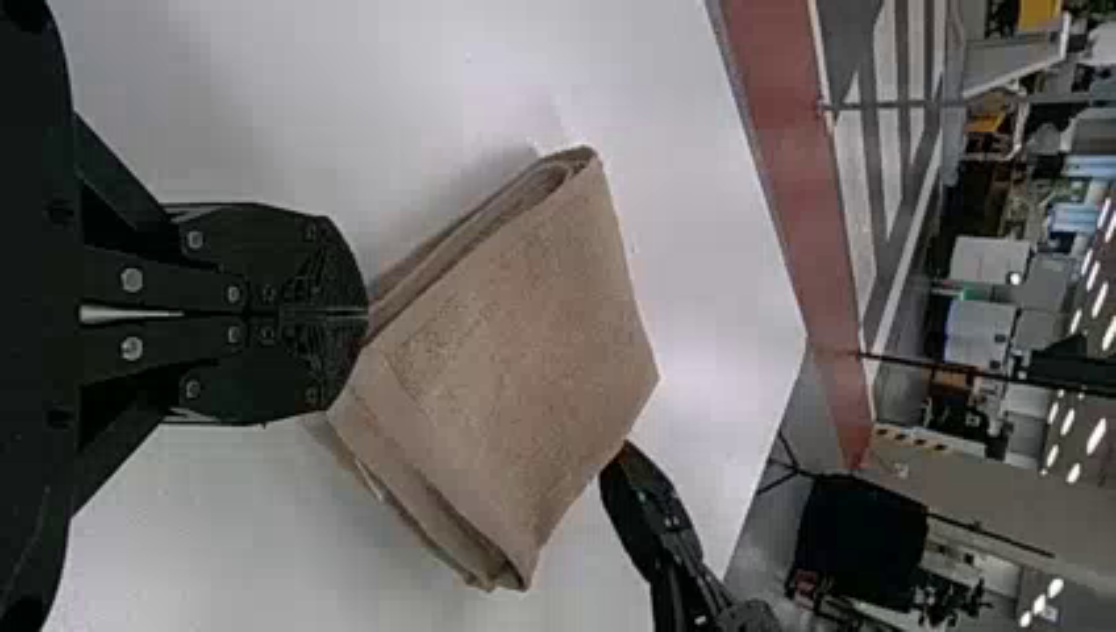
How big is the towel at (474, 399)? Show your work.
True size ≈ 20.4 cm
Endpoints: (401, 512), (609, 196)
Apparent size = √((609 − 401)² + (512 − 196)²) = 378 px
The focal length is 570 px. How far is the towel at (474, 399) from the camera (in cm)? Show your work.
Depth = focal length × true size ÷ apparent size = 570 × 20.4 ÷ 378 = 30.8 cm
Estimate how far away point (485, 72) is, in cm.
30.1
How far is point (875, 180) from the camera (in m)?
4.46
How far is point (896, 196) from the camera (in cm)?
519.3
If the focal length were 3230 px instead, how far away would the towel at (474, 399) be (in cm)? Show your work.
Depth = focal length × true size ÷ apparent size = 3230 × 20.4 ÷ 378 = 174.3 cm
